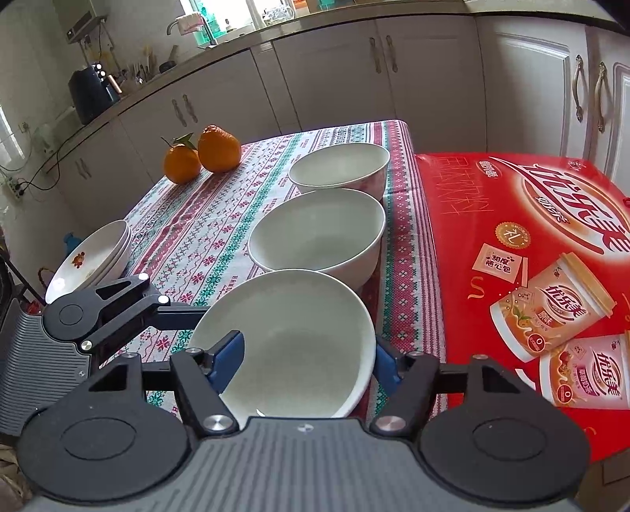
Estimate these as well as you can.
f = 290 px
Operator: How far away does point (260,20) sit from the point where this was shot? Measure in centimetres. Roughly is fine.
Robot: 105 centimetres
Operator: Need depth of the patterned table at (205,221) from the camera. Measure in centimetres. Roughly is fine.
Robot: 40 centimetres
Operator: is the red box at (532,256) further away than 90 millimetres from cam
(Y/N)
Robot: Y
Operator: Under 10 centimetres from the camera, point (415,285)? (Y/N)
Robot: N
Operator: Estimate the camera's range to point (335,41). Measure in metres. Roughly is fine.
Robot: 0.80 metres
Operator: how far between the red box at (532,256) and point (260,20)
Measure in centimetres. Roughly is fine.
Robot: 154 centimetres
